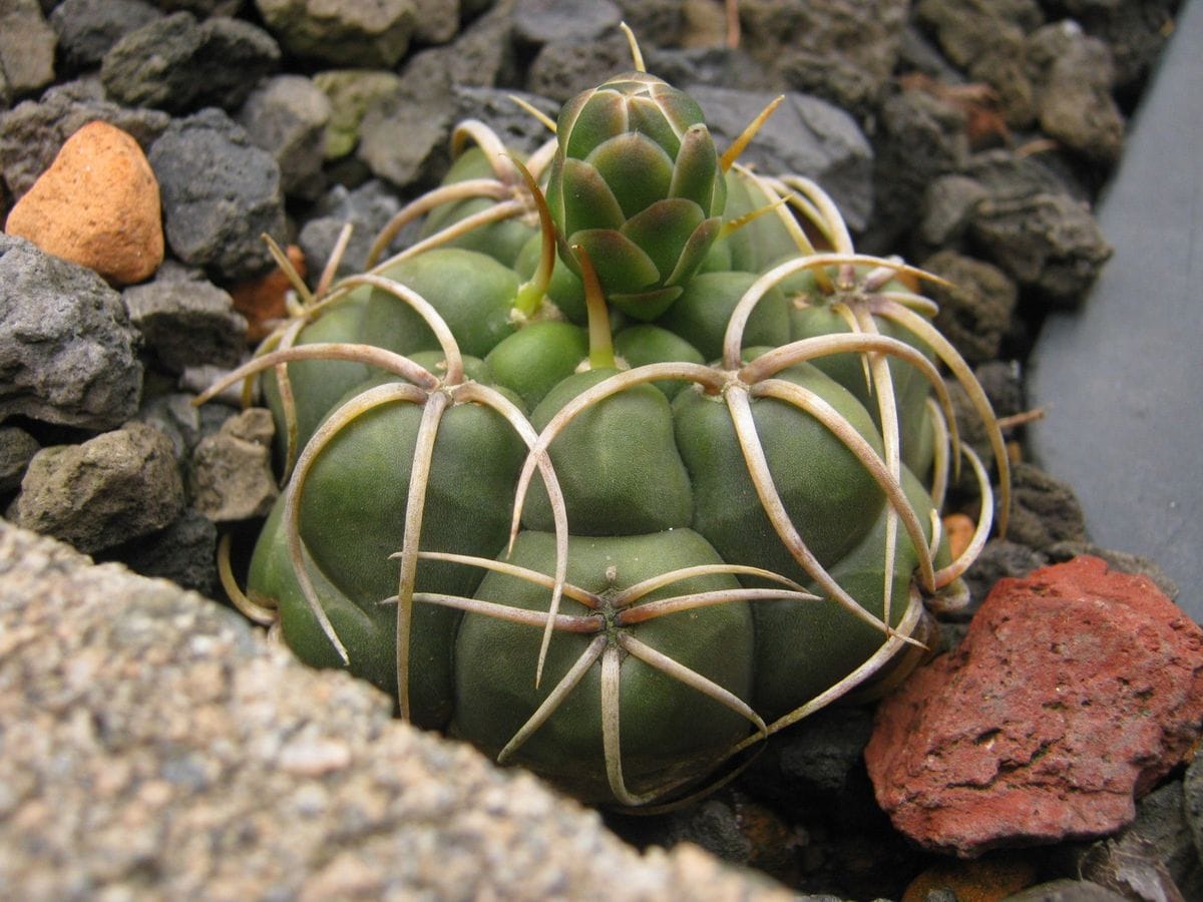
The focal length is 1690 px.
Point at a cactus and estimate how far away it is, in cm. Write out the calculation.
Location: (615, 453)
Opposite edges: (272, 513), (981, 393)
Size in pixels = sqrt((981 - 272)^2 + (513 - 393)^2) = 719 px
Real size: about 5.9 cm
Depth = focal length * real size / size in pixels = 1690 * 5.9 / 719 = 13.9 cm
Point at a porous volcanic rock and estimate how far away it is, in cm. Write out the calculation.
Location: (102, 488)
Opposite edges: (8, 510), (178, 471)
Size in pixels = sqrt((178 - 8)^2 + (510 - 471)^2) = 174 px
Real size: about 1.5 cm
Depth = focal length * real size / size in pixels = 1690 * 1.5 / 174 = 14.6 cm
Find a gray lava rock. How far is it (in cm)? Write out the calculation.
Location: (188, 62)
Opposite edges: (100, 72), (278, 53)
Size in pixels = sqrt((278 - 100)^2 + (72 - 53)^2) = 179 px
Real size: about 1.9 cm
Depth = focal length * real size / size in pixels = 1690 * 1.9 / 179 = 17.9 cm
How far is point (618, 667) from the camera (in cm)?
13.1
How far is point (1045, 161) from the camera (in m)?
0.224
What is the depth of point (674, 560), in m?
0.134
